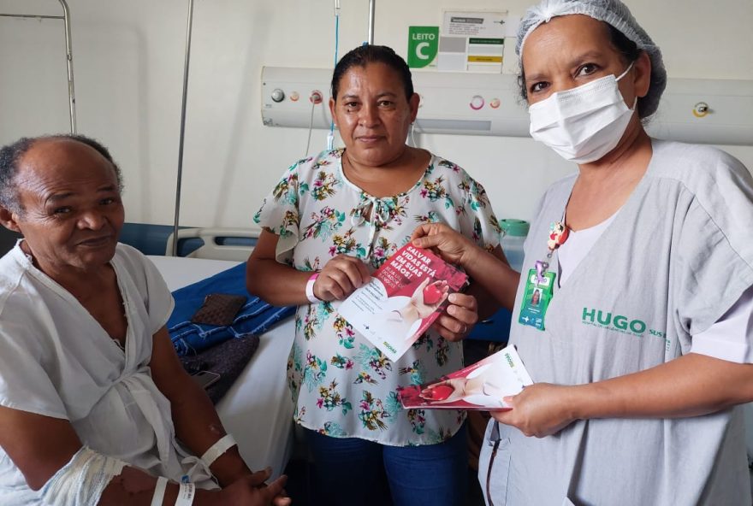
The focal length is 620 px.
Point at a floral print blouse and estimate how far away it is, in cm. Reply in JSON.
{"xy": [323, 336], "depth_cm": 106.7}
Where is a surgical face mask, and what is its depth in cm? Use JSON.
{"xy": [583, 120], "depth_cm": 84.2}
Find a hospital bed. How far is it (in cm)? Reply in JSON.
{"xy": [263, 368], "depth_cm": 141.8}
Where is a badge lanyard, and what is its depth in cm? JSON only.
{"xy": [542, 280], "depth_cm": 89.8}
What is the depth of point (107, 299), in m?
1.001
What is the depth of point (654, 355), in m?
0.787
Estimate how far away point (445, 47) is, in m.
2.057
